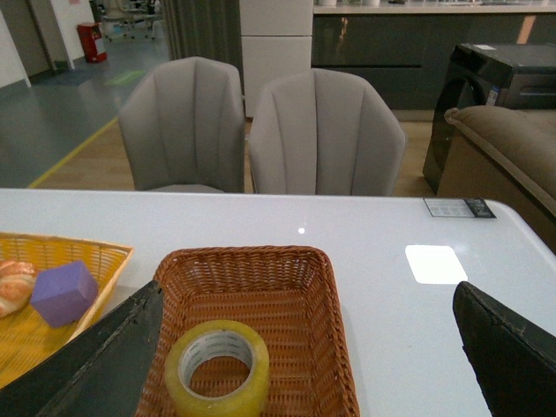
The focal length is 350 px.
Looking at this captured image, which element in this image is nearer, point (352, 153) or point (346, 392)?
point (346, 392)

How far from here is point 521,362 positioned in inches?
2.91

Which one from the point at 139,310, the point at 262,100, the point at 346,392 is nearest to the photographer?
the point at 139,310

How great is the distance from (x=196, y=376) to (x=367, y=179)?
2.757 ft

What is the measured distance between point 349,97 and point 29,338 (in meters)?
0.931

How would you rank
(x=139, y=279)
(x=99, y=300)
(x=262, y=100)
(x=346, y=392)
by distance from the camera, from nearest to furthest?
(x=346, y=392) → (x=99, y=300) → (x=139, y=279) → (x=262, y=100)

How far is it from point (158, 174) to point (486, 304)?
1.417 meters

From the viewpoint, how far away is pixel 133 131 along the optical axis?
1258 millimetres

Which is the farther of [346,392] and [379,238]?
[379,238]

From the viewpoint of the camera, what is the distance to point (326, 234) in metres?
0.692

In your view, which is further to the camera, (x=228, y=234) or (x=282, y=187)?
(x=282, y=187)

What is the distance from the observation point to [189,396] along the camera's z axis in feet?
1.123

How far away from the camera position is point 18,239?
56.5cm

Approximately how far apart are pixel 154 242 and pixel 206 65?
75.2 cm

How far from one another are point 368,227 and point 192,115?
819 mm

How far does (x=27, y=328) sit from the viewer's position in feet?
1.602

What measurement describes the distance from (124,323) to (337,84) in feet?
3.446

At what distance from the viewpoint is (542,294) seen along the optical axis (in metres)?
0.567

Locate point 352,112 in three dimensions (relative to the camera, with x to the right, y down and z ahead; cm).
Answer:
(22.1, -28.5, 104.4)

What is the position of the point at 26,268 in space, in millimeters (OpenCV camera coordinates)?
(-381, 91, 527)

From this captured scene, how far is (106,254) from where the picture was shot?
1.814ft

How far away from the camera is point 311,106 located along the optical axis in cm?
104.6

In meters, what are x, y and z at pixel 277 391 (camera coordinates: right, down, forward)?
(0.000, 0.213, 0.403)
